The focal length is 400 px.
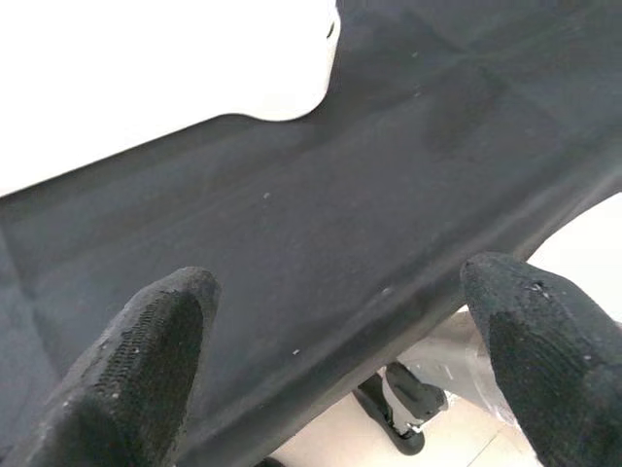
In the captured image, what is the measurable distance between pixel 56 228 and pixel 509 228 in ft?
0.812

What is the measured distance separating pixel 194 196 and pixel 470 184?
159mm

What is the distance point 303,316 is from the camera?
0.191 m

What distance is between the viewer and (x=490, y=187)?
0.760 feet

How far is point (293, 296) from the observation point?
195 millimetres

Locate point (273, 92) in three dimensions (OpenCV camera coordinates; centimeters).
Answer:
(-2.3, -7.9, 22.1)

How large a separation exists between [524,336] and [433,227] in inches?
5.87

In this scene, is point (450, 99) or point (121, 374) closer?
point (121, 374)

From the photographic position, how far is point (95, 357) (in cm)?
6.3

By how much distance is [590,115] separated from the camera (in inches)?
10.32

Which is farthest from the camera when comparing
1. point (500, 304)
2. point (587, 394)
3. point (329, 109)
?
point (329, 109)

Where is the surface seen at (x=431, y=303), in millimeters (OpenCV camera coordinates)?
(60, 36, 205)

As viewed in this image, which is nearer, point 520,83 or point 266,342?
point 266,342

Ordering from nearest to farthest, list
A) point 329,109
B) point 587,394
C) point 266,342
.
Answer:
point 587,394, point 266,342, point 329,109

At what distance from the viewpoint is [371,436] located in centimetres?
77.4

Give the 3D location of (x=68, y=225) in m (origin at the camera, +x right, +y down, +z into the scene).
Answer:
(-0.129, -0.005, 0.205)

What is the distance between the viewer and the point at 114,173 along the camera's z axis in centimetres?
22.0

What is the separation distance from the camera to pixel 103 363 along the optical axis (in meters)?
0.062

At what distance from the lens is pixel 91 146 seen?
206 mm

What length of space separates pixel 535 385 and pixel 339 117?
20.6 centimetres

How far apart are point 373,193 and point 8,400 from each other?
20.0 centimetres

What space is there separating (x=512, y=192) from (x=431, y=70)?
0.347ft

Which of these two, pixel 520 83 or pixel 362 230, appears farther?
pixel 520 83
